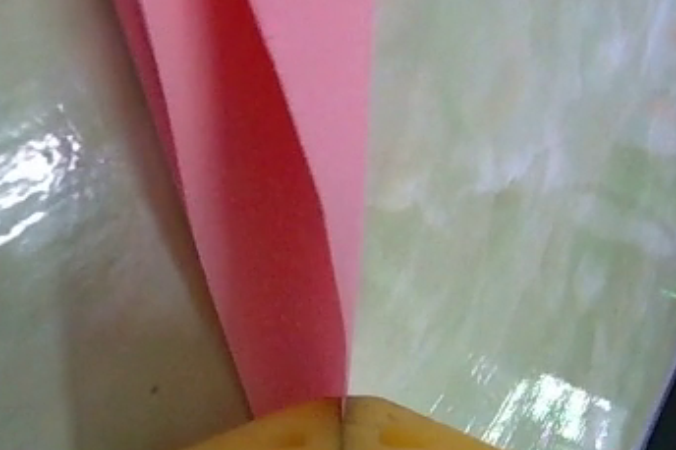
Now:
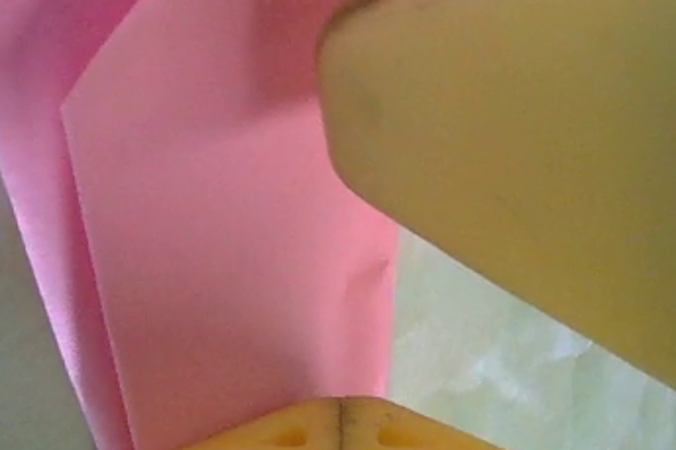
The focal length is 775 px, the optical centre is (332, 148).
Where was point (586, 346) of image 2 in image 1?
[504, 184]
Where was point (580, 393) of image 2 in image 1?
[495, 234]
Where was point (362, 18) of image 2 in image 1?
moved
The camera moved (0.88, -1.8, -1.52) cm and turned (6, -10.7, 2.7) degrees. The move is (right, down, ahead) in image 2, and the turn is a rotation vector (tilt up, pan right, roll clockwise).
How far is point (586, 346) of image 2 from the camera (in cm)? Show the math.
Same point in image 1: (504, 184)
Lens distortion: small
Corrected for the turn = (504, 184) rotated by (-6, 10.7, -2.7) degrees = (671, 259)
Shift in y = 259 - 346 = -87 px
Pixels from centre = 259 - 148 = 111 px
Depth = (focal length · move down - pixels from centre · move ahead) / shift = (775 · (-1.8) - 111 · (-1.52)) / (-87) = (-1395 - (-168.72)) / (-87) = -1226.28 / (-87) = 14.1 cm
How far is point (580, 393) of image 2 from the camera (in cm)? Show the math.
Same point in image 1: (495, 234)
Lens distortion: small
Corrected for the turn = (495, 234) rotated by (-6, 10.7, -2.7) degrees = (665, 313)
Shift in x = 665 - 580 = 85 px
Pixels from centre = 665 - 332 = 333 px
Depth = (focal length · move right - pixels from centre · move ahead) / shift = (775 · 0.88 - 333 · (-1.52)) / 85 = (682 - (-506.16)) / 85 = 1188.16 / 85 = 14.0 cm
